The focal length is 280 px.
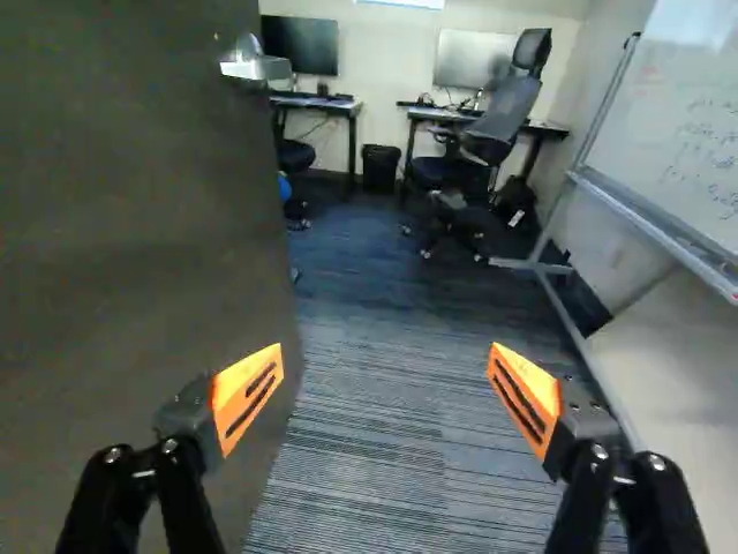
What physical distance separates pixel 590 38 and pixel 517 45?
92.4cm

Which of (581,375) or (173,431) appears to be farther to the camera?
(581,375)

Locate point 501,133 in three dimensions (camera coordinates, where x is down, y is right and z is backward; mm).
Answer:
(-877, 699, -1569)

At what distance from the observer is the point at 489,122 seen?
5.399 ft

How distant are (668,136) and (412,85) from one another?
6.796ft

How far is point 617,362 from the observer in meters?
1.136

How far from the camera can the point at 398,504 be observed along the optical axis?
2.648 ft

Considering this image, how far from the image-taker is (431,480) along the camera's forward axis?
862 millimetres

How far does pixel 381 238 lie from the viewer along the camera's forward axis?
2.047 meters

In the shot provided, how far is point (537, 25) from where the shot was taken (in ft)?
6.685

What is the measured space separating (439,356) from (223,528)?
0.927m

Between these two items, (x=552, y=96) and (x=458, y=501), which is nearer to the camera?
(x=458, y=501)

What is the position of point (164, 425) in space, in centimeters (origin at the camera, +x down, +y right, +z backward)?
(5.7, -8.8, -11.1)

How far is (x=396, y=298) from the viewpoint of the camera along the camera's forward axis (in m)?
1.531

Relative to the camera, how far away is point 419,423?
1000 mm

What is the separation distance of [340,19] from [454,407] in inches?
114.56

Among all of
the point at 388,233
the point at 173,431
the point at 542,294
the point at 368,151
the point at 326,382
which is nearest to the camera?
the point at 173,431
